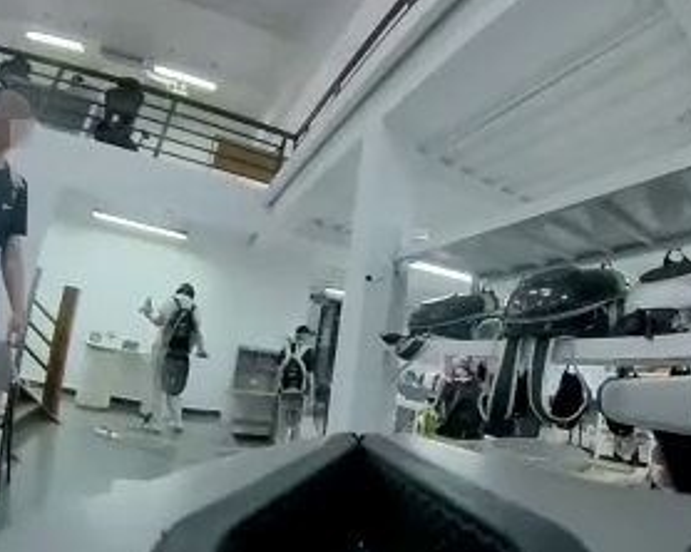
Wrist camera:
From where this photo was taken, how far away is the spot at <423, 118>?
198.9 cm.

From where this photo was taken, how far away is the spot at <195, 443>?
366.8 cm.

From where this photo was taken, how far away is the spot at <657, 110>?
167.7 cm.

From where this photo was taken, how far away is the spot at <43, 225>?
198.1 cm.

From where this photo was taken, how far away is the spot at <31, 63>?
331.7 cm.

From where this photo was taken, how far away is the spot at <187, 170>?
379.6 cm.

